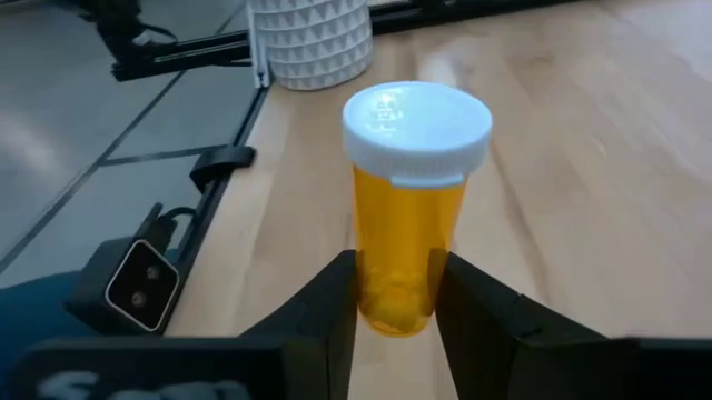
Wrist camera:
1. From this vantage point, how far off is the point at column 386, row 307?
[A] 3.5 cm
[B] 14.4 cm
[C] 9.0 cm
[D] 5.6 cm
C
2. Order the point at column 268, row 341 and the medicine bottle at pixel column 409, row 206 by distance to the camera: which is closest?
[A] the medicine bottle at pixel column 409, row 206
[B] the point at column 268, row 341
B
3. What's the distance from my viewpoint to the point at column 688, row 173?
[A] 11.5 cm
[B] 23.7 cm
B
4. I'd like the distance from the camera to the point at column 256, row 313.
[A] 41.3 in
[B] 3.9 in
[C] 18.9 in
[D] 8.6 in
D
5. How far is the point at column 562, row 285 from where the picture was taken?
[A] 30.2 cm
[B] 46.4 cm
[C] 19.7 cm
C
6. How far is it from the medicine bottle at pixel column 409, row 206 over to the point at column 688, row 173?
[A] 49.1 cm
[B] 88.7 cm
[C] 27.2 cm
C
